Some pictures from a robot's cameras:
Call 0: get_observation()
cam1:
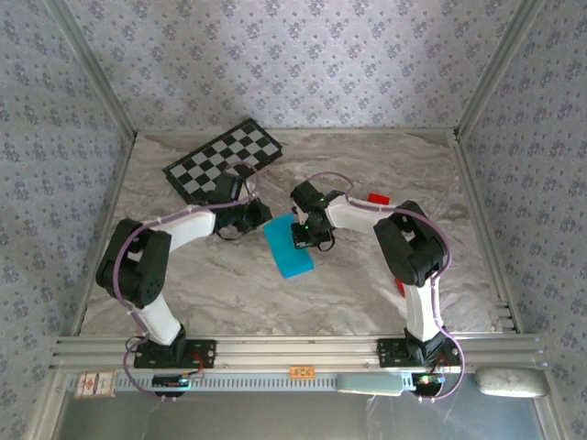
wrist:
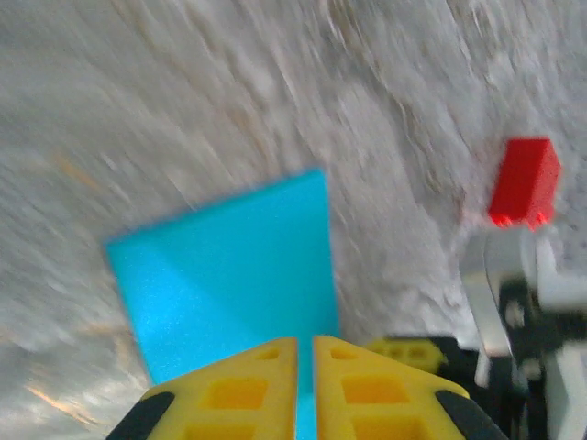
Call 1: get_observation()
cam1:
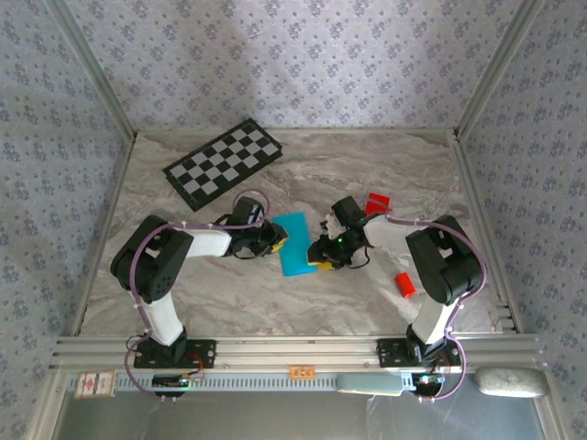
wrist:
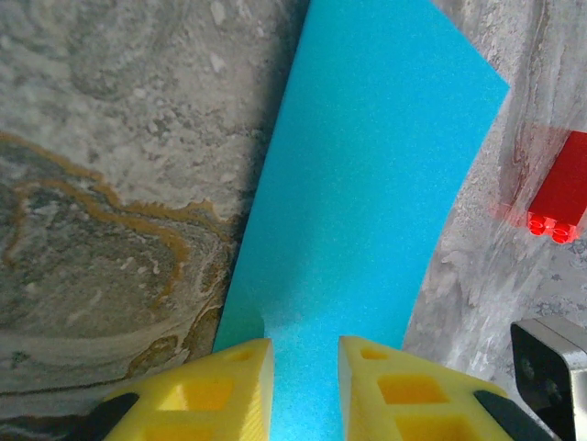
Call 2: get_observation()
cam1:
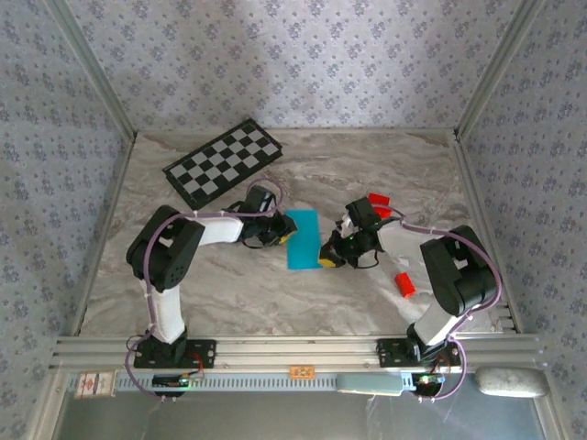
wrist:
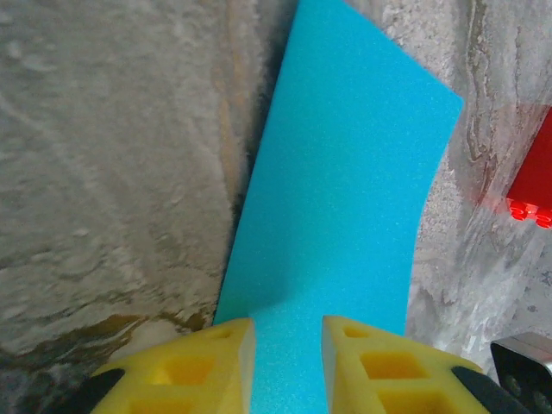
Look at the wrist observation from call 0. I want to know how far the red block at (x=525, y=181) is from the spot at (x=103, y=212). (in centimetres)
roughly 32.5 cm
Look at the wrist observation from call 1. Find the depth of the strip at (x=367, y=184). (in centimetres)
roughly 9.3 cm
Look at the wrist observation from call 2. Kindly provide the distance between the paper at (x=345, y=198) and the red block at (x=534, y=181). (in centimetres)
roughly 20.6 cm
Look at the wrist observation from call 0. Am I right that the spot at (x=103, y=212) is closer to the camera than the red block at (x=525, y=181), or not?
yes
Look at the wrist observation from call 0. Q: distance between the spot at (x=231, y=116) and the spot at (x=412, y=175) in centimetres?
roughly 13.5 cm
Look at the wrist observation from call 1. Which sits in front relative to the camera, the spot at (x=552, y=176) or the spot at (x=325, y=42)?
the spot at (x=325, y=42)
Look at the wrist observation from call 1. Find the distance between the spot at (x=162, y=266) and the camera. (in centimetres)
roughly 6.2 cm
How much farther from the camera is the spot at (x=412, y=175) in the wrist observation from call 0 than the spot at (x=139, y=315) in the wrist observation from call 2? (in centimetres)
16.1 cm
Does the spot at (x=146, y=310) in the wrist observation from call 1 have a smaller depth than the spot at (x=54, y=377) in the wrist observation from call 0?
yes
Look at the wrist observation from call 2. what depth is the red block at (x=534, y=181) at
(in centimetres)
roughly 23.3 cm
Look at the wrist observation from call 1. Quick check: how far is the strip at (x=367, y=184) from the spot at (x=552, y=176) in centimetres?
roughly 25.3 cm
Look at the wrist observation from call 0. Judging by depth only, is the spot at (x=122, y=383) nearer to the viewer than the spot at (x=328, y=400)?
no
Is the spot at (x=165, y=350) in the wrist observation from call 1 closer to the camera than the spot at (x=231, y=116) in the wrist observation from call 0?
yes
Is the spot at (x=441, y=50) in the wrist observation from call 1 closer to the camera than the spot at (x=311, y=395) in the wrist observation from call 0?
yes
